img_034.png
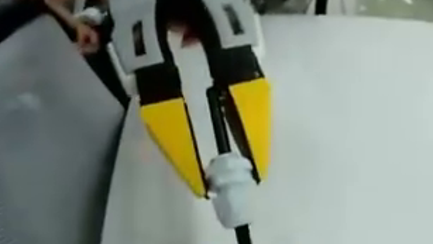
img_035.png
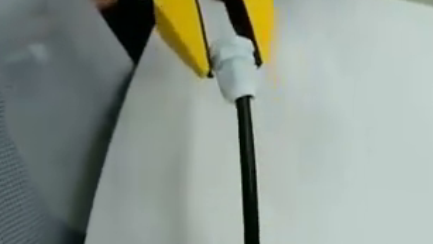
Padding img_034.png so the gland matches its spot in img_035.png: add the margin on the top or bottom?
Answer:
bottom
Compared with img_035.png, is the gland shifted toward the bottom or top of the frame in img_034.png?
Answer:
bottom
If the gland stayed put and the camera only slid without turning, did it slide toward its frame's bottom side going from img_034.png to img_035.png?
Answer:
yes
